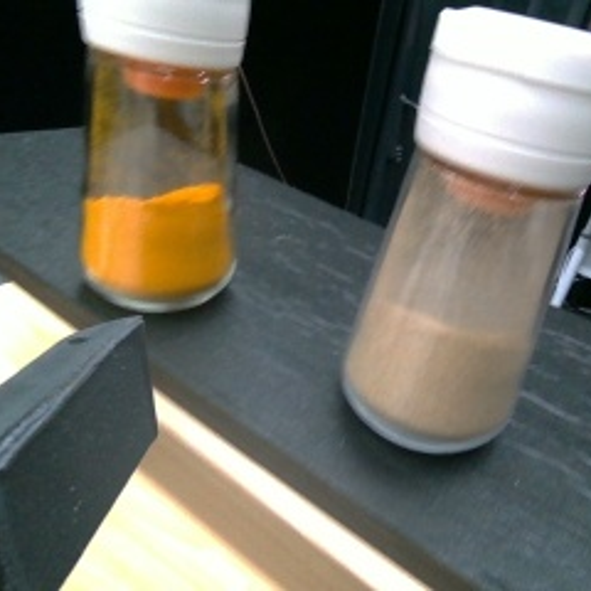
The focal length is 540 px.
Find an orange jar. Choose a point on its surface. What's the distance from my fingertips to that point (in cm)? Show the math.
Where the fingertips would meet: pixel (400, 336), depth ~ 11.2 cm
Orange jar: pixel (161, 153), depth ~ 17.9 cm
Forward = object depth - fingertip depth = 17.9 - 11.2 = 6.7 cm
Right of the fingertips ~ -7.5 cm
Down from the fingertips ~ -5.6 cm
Total distance = sqrt(forward**2 + right**2 + down**2) = sqrt(6.7**2 + (-7.5)**2 + (-5.6)**2) = 11.5 cm
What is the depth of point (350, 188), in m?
1.959
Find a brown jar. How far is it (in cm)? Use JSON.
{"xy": [478, 232], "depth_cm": 14.2}
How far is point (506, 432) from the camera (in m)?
0.187
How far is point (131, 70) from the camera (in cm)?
16.6
